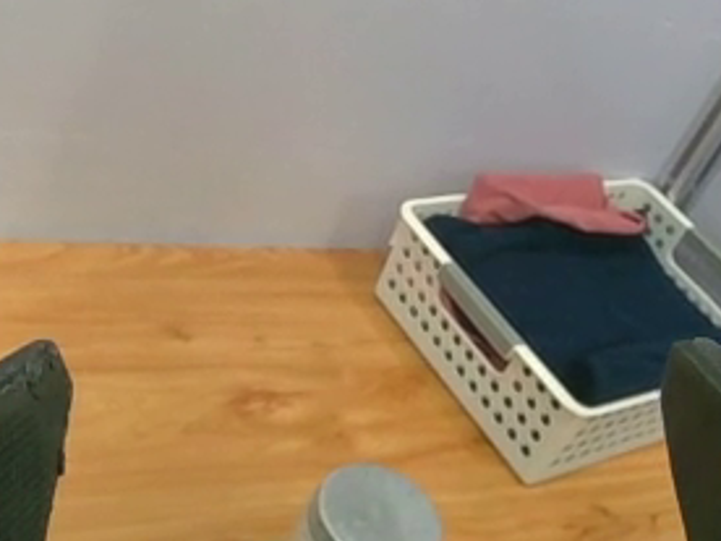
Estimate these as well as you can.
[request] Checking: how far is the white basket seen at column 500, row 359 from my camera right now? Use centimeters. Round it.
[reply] 75
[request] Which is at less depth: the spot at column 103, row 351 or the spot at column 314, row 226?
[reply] spot at column 103, row 351
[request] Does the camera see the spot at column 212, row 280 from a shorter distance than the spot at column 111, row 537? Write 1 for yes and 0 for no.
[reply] 0
